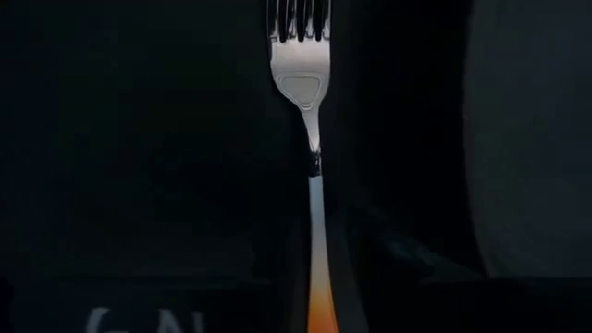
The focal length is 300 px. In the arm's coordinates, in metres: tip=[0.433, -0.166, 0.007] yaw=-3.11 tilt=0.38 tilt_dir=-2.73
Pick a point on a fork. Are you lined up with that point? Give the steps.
Fork: pixel (299, 18)
Going straight down, the gripper lands at: (325, 221)
Gap right in the picture ≈ -0.009 m
Gap up in the picture ≈ 0.069 m
Picture right, in the arm's axes = (cos(yaw), sin(yaw)) = (cos(-3.11), sin(-3.11)) = (-1.000, -0.032)
Picture up, in the arm's axes = (-sin(yaw), cos(yaw)) = (0.032, -1.000)
Move = gap right × picture right + gap up × picture up = -0.009 × (-1.000, -0.032) + 0.069 × (0.032, -1.000) = (0.011, -0.069) m
Goal = tip + move = (0.433, -0.166) + (0.011, -0.069) = (0.444, -0.235) m
Length of the move = √(0.011² + (-0.069)²) = 0.070 m
Lined up (within 0.02 m)? 0.070 ≥ 0.02, so no
